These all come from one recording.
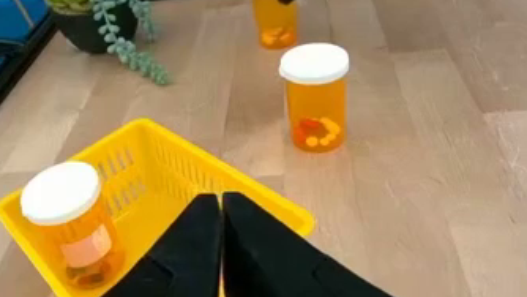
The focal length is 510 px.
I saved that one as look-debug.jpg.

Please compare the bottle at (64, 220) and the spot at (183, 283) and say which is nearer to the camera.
spot at (183, 283)
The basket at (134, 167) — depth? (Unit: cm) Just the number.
33.9
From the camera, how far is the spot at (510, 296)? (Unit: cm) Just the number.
27.9
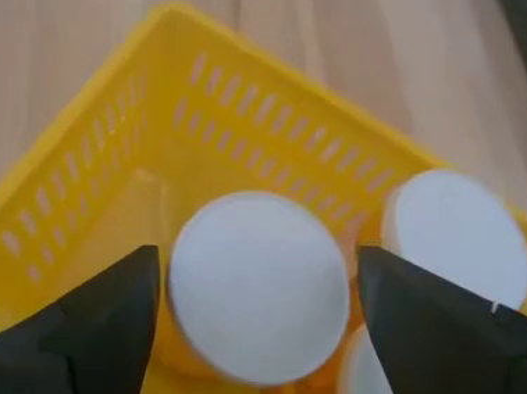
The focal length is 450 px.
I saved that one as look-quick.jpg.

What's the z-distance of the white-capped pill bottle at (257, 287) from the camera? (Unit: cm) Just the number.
10.3
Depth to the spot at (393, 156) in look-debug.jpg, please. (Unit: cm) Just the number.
37.0
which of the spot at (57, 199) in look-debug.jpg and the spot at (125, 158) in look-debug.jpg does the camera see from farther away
spot at (125, 158) in look-debug.jpg
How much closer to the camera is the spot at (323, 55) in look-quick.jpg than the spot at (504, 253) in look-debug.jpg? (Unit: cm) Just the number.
5.6
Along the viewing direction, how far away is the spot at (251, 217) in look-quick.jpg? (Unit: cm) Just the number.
10.5
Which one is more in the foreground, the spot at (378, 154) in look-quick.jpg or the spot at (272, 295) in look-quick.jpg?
spot at (272, 295) in look-quick.jpg
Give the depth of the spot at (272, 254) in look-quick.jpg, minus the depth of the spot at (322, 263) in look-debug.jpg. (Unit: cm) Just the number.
2.9
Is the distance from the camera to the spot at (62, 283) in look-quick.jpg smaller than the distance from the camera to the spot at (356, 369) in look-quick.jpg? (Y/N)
N.
